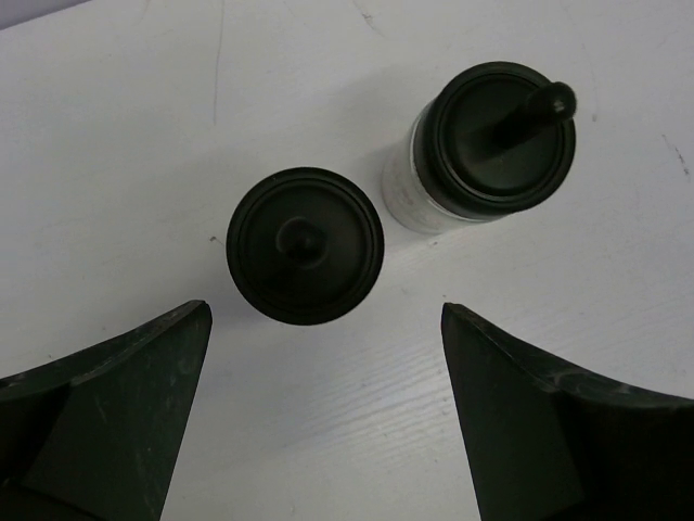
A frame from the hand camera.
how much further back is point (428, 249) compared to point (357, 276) 109 mm more distance.
